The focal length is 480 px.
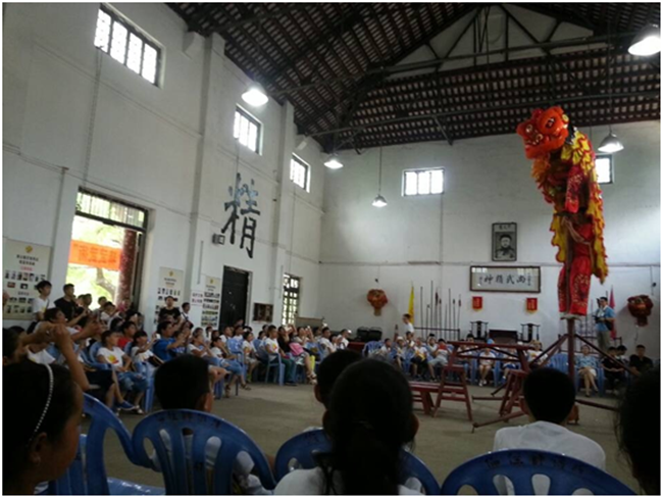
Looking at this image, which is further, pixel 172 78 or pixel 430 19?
pixel 430 19

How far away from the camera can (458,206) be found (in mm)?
11367

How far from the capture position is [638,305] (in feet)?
31.1

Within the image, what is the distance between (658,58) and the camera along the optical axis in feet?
28.6

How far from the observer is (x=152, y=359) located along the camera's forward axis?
196 inches

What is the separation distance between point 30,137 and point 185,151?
8.46 ft

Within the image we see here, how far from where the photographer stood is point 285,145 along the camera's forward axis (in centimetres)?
1035

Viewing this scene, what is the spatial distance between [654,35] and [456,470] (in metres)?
5.64

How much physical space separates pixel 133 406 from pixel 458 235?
8611 mm

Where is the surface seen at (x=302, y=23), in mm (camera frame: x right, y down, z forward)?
(-519, -4014, 8508)

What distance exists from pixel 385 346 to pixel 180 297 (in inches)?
152

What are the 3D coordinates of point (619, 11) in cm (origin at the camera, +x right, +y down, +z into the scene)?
(494, -407, 818)

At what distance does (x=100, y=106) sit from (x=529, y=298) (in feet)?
29.3

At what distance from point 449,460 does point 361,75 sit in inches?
289

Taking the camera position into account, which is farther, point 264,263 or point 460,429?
point 264,263

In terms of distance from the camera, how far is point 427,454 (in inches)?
136

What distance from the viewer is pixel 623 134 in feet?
33.8

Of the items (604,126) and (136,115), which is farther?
(604,126)

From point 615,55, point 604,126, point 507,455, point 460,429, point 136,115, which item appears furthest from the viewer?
point 604,126

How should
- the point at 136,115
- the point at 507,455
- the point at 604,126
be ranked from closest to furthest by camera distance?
1. the point at 507,455
2. the point at 136,115
3. the point at 604,126

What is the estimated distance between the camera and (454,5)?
32.6 ft

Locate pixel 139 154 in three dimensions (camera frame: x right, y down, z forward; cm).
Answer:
(-275, -135, 683)

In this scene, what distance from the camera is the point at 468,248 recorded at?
11.1 metres
